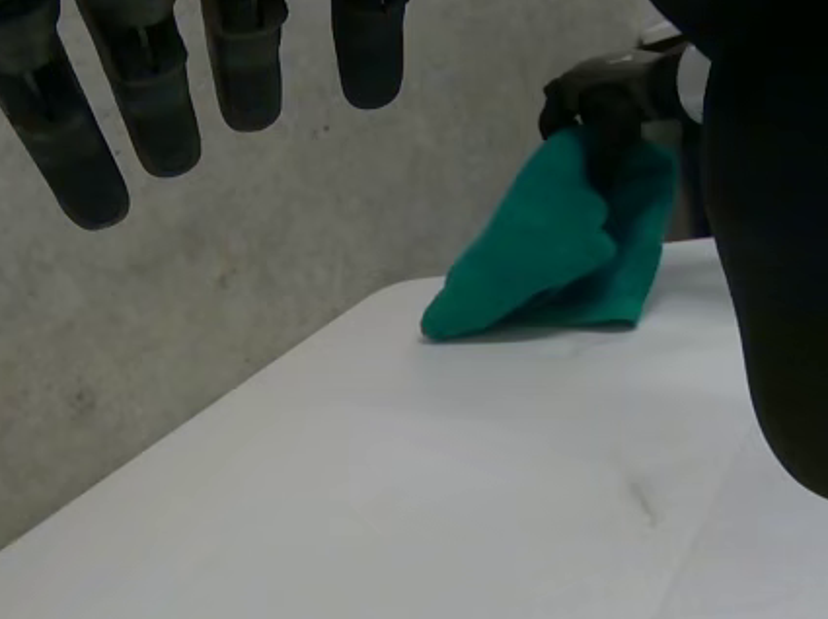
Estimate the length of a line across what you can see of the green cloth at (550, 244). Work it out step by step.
Actual size ~ 16.8 cm
Opposite edges: (532, 324), (578, 128)
Size in the image = sqrt((578 - 532)**2 + (324 - 128)**2) = 201 px
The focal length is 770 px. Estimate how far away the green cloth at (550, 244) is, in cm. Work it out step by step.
Depth = focal length * actual size / size in the image = 770 * 16.8 / 201 = 64.4 cm
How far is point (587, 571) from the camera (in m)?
0.364
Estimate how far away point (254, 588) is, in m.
0.447
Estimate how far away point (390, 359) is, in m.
0.730
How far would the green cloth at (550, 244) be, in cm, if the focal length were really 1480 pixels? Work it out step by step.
Depth = focal length * actual size / size in the image = 1480 * 16.8 / 201 = 123.7 cm
